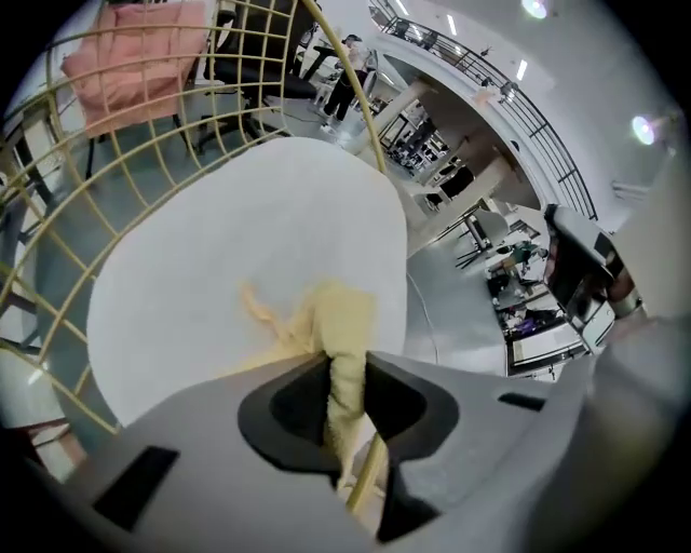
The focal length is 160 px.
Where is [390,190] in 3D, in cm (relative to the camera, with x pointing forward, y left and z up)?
(27.5, -8.4, 15.4)

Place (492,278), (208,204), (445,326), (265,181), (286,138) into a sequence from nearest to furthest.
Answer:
(208,204) < (265,181) < (286,138) < (445,326) < (492,278)

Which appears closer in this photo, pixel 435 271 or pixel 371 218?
pixel 371 218

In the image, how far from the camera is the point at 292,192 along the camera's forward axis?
18.6 centimetres

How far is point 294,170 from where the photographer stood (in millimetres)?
195

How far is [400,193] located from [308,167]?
37.9 centimetres

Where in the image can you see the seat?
[238,238]

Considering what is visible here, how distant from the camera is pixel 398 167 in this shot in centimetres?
261.7

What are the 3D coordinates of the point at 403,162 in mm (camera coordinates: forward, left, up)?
(2907, -1227, 2333)

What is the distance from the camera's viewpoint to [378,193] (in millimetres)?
258

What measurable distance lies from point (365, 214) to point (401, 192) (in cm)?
34.1

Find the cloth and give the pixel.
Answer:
[330,324]

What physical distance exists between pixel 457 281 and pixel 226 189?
85.51 inches

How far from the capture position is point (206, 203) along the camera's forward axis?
0.434 feet

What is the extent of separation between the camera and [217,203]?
0.139 m

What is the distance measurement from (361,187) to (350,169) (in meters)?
0.039

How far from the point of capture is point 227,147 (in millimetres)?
715

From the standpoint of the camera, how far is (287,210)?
178mm

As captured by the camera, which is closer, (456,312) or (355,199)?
(355,199)
